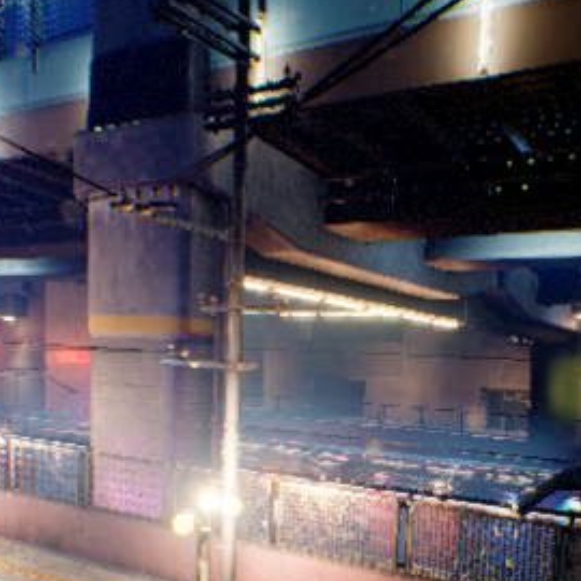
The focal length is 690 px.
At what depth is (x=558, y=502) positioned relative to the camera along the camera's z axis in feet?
97.8

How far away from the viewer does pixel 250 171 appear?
16627mm

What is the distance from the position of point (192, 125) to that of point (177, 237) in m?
2.27

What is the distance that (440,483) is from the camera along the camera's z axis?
3385 cm

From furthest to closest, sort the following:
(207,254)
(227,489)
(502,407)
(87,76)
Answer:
(502,407) > (87,76) > (207,254) > (227,489)

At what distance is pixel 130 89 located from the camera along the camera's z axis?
17.2 metres

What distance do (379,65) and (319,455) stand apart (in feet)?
53.2

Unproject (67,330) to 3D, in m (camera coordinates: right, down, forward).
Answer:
(-14.39, 3.18, 49.69)

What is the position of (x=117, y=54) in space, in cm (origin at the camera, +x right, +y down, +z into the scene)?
(-359, -492, 1762)

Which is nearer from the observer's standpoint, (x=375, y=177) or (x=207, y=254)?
(x=207, y=254)

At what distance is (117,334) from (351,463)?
10728 millimetres

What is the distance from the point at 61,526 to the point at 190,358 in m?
4.44

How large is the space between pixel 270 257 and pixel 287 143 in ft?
10.4

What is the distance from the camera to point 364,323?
62840 millimetres

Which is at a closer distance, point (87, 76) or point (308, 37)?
point (308, 37)

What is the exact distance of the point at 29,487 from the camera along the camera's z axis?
2097 centimetres

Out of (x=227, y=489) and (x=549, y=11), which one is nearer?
(x=227, y=489)

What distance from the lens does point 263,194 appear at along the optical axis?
666 inches

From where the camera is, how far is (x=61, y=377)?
1929 inches

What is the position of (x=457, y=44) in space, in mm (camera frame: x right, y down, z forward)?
(3036, -4225, 13001)

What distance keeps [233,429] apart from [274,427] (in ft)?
101

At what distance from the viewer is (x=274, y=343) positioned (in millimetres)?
69188

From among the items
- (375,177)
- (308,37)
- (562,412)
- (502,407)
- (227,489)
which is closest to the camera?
(227,489)
